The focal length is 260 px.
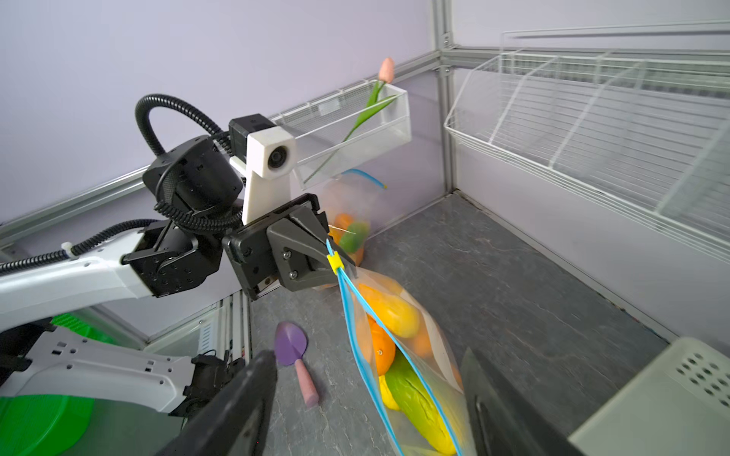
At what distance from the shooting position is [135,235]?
0.936ft

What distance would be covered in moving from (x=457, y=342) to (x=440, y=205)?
0.412 meters

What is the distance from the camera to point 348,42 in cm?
56.6

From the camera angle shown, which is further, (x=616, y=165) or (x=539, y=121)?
(x=539, y=121)

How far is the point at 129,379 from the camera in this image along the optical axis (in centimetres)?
36.9

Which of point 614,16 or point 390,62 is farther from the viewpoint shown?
point 390,62

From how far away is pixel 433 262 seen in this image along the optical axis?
0.660 m

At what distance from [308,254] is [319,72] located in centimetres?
49.4

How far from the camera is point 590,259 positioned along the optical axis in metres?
0.521

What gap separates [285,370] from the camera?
22.00 inches

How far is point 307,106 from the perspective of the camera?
573 millimetres

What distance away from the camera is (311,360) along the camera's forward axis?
22.05 inches

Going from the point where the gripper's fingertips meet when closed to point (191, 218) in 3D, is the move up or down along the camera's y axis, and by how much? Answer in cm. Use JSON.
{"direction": "up", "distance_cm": 5.4}

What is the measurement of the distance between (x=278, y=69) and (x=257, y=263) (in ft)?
1.539

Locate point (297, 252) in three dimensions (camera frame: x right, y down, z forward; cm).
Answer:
(-6.1, 2.4, 22.6)

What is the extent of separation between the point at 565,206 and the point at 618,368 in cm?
27.6

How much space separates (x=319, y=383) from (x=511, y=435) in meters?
0.538

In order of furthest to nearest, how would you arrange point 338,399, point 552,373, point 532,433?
point 338,399, point 552,373, point 532,433

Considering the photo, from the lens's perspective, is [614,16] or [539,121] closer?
[614,16]

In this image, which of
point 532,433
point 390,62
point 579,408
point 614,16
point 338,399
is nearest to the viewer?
point 532,433

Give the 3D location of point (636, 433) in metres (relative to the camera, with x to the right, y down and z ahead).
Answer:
(0.377, 0.275, 0.356)

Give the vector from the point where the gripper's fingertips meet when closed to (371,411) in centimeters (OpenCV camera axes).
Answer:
(1.0, 26.8, 36.6)

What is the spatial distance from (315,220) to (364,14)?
0.527 m

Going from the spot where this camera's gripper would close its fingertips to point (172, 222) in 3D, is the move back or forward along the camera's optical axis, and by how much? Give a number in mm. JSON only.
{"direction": "forward", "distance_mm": 182}

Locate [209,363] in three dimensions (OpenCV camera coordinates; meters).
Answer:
(-0.284, 0.239, 0.463)

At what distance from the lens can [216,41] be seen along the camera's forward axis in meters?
0.483

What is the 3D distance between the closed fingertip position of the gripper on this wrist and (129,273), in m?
0.292
